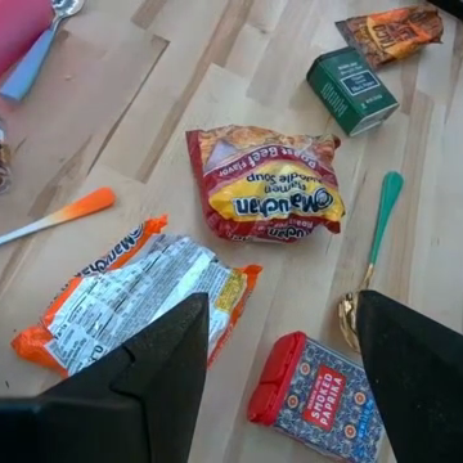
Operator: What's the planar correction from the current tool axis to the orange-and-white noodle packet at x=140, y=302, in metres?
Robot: left by 0.079 metres, down by 0.078 metres
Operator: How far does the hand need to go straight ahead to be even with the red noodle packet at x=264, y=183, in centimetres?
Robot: roughly 22.5 centimetres
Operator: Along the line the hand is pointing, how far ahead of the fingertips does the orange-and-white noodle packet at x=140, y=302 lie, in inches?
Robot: roughly 5.6 inches
